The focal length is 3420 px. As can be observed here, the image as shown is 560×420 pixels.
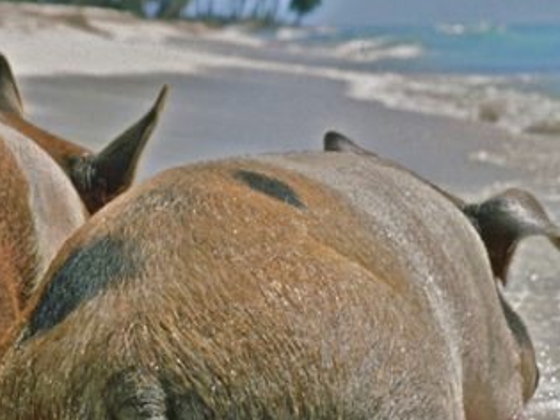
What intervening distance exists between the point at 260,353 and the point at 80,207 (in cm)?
272

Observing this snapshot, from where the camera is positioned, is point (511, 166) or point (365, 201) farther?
point (511, 166)

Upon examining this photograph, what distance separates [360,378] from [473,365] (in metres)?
2.13

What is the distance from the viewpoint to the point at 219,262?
6979mm

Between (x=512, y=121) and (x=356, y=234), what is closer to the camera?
(x=356, y=234)

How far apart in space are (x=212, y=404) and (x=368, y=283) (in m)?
1.02

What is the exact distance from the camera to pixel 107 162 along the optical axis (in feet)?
31.7

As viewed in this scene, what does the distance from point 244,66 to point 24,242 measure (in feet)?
140

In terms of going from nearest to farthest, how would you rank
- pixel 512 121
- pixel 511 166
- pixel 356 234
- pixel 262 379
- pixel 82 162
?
pixel 262 379
pixel 356 234
pixel 82 162
pixel 511 166
pixel 512 121

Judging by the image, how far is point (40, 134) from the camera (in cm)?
985

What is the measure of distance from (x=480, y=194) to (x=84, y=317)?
13.9 metres

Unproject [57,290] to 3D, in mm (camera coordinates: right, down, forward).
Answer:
(-457, 166, 7020)

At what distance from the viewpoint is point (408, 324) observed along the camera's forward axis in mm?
7549

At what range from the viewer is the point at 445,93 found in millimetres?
43754

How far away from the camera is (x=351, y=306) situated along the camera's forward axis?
717 centimetres

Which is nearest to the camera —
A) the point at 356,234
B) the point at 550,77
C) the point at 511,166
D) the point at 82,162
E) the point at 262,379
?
the point at 262,379

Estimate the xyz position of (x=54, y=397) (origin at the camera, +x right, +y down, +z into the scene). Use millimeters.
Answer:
(-435, 361, 6565)

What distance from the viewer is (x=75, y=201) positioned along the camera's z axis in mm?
9293

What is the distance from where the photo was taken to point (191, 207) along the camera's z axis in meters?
7.33

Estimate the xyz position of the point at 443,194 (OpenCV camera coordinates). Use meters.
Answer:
(0.49, -0.04, 10.18)

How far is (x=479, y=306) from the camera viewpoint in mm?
9268

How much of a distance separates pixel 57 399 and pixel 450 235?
3.00 meters
